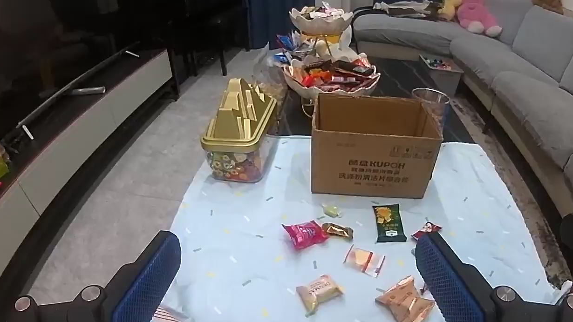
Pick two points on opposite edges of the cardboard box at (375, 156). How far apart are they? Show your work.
Actual size ≈ 20.5 cm
Edges: (373, 196), (379, 96)
Size in pixels = sqrt((379 - 373)^2 + (196 - 96)^2) = 100 px
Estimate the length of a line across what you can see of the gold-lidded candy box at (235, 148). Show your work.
Actual size ≈ 21.7 cm
Edges: (221, 179), (263, 92)
Size in pixels = sqrt((263 - 221)^2 + (179 - 92)^2) = 97 px
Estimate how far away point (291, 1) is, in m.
2.491
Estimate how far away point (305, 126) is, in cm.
77.6
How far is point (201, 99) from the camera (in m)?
1.883
